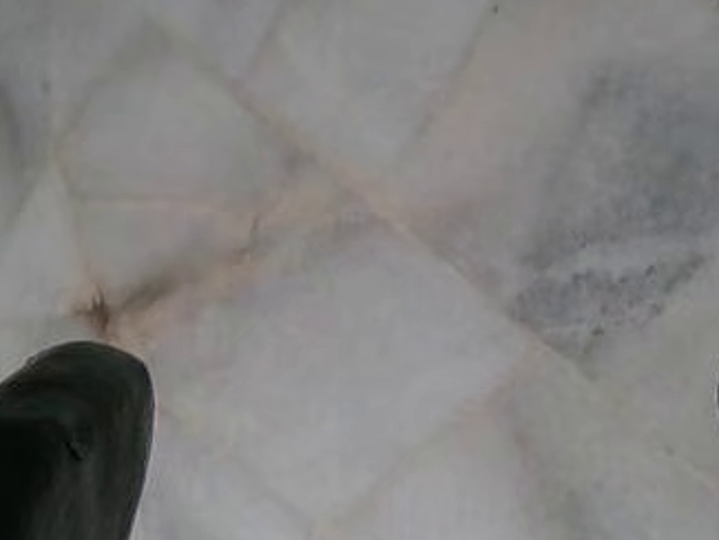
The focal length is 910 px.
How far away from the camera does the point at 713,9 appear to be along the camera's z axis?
585 millimetres

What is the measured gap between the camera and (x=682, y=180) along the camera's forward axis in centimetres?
59.1

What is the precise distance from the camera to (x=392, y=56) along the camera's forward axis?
653mm

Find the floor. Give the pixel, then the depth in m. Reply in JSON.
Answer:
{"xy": [328, 78], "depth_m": 0.670}

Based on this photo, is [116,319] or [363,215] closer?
[363,215]

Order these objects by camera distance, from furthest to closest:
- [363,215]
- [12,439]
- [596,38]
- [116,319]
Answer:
1. [116,319]
2. [363,215]
3. [596,38]
4. [12,439]

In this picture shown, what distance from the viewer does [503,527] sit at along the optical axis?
0.63 meters

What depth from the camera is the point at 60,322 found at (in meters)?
0.76

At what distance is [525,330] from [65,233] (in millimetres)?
393

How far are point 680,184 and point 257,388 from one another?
0.34 meters

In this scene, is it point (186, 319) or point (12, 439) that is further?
point (186, 319)

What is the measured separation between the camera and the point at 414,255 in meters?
0.65

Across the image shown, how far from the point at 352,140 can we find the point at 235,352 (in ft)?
0.61

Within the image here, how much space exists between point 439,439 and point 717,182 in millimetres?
261

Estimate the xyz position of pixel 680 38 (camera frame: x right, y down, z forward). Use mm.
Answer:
(212, -152, 591)

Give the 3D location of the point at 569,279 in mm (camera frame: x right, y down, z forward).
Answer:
(145, 8, 614)

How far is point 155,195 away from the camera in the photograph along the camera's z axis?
28.44 inches

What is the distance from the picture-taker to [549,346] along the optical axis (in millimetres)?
619
